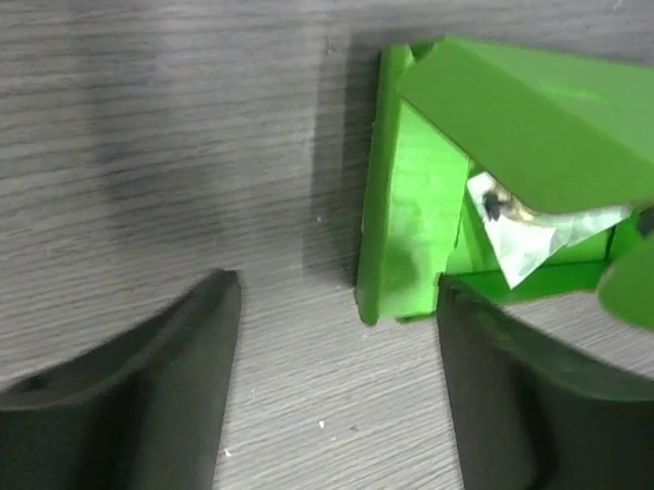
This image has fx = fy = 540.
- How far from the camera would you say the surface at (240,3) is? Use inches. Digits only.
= 5.5
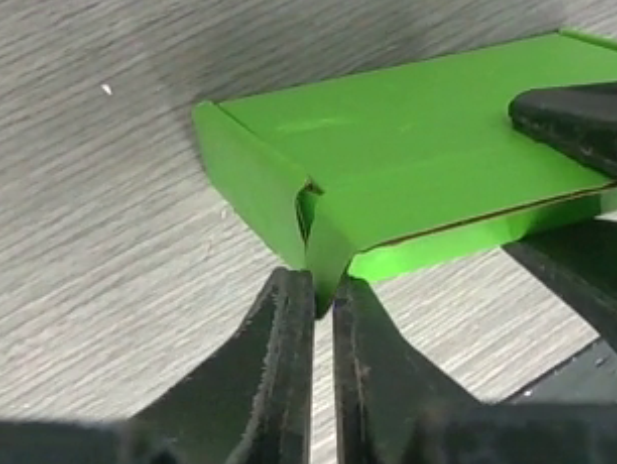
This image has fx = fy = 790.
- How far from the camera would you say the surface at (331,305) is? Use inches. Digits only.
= 5.8
